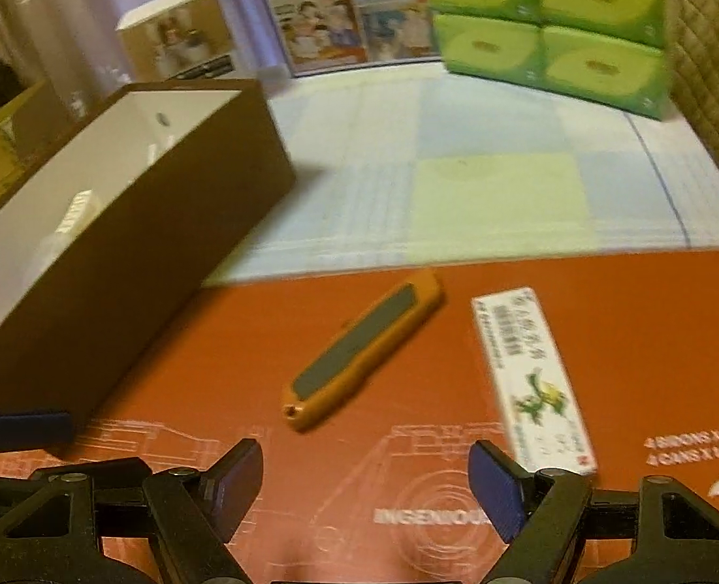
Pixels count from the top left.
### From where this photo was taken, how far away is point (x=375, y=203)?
Approximately 422 millimetres.

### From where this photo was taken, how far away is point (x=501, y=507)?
Approximately 101 millimetres.

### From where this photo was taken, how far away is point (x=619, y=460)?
Approximately 233 millimetres.

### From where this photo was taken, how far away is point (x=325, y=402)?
Approximately 293 millimetres.

